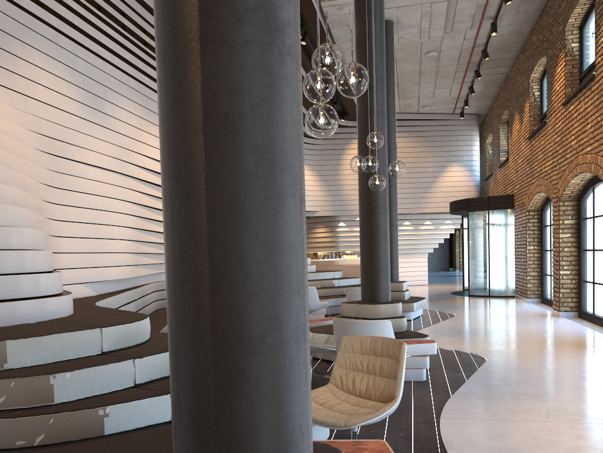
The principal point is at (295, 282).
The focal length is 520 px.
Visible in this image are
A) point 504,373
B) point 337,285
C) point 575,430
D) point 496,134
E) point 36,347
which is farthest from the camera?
point 496,134

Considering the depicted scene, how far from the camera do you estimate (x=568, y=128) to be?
9088mm

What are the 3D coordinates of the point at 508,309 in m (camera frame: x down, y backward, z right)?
(0.59, -11.28, 4.63)

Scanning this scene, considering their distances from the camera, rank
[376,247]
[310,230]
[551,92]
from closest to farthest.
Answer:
[376,247] < [551,92] < [310,230]

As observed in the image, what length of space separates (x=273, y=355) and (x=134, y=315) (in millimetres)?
2975

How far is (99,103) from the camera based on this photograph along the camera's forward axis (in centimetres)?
660

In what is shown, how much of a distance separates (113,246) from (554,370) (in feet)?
18.2

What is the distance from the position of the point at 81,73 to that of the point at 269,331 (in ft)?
20.5

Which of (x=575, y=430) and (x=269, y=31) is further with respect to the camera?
(x=575, y=430)

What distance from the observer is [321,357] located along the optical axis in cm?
657

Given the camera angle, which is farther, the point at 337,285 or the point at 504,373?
the point at 337,285

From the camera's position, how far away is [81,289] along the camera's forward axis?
619 cm

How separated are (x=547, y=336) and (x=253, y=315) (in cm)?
764

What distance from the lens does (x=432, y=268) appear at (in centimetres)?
3510

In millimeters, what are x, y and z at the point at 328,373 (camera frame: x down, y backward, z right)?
(1008, -5807, 374)

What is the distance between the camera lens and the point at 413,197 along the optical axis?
18601mm

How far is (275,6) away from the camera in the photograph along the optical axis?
4.01 feet

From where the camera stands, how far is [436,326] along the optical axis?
9.15 metres

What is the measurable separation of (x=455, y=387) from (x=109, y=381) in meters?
3.35

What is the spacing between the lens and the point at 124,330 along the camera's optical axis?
138 inches

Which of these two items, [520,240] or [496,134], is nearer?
[520,240]

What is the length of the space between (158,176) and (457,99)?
11.8 meters

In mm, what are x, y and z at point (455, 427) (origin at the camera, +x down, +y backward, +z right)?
(1087, -3911, 1205)
